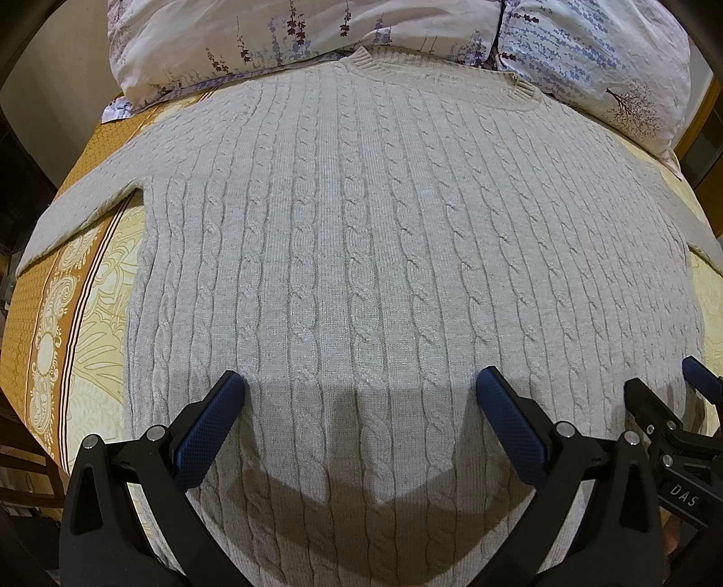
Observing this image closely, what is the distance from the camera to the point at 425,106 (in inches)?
7.43

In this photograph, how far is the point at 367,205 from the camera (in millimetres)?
144

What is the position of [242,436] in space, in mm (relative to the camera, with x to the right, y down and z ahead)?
(-50, 60, 98)

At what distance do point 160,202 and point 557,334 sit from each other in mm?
244

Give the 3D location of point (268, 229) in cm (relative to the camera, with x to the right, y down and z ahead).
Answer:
(-4.8, -3.4, 13.7)

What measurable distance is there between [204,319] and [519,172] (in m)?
0.213

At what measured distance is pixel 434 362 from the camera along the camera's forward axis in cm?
11.0

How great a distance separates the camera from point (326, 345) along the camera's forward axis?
113mm

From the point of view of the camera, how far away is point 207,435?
0.071 m

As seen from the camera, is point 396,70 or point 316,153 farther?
point 396,70

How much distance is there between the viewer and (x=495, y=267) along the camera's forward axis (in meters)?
0.127

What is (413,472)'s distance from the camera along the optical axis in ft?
0.305

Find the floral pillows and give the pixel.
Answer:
[316, 40]

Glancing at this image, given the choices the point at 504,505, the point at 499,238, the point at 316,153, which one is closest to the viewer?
the point at 504,505

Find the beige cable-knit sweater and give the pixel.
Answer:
(384, 270)

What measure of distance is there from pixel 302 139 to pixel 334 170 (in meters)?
0.042

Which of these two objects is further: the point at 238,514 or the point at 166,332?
the point at 166,332

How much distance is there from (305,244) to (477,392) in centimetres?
10.4

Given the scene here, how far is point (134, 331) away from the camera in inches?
4.51
